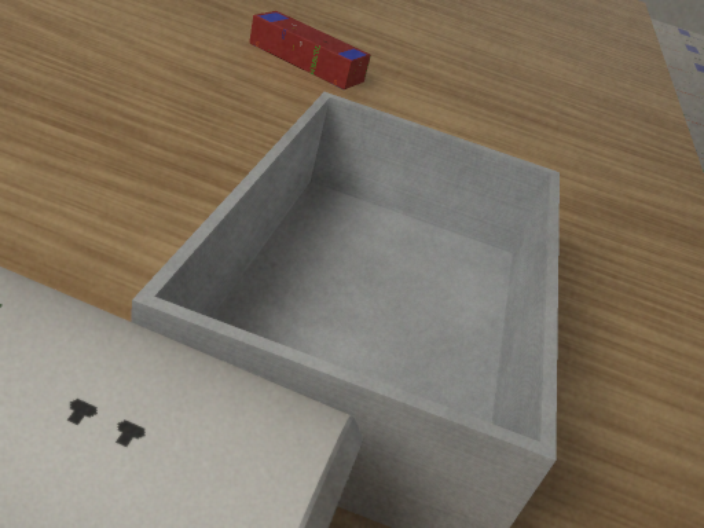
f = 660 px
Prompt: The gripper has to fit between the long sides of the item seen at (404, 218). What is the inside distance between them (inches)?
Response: Approx. 5 inches.

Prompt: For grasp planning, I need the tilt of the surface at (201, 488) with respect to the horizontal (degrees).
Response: Approx. 22°.

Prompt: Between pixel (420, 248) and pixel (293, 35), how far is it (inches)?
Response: Approx. 9 inches.

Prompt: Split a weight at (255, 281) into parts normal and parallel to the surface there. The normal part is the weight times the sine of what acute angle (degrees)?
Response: Approx. 90°.

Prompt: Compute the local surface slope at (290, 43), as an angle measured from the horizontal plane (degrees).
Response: Approx. 90°.

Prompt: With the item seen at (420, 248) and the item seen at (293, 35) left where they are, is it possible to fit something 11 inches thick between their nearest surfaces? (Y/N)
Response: N.

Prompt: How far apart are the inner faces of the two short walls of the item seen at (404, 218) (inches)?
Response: Approx. 7 inches.

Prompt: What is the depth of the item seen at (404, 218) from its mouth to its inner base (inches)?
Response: Approx. 2 inches.

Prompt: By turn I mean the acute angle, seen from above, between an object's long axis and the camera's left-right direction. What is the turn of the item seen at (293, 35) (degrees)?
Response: Approx. 33°.

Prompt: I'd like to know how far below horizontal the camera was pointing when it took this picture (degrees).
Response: Approx. 36°.

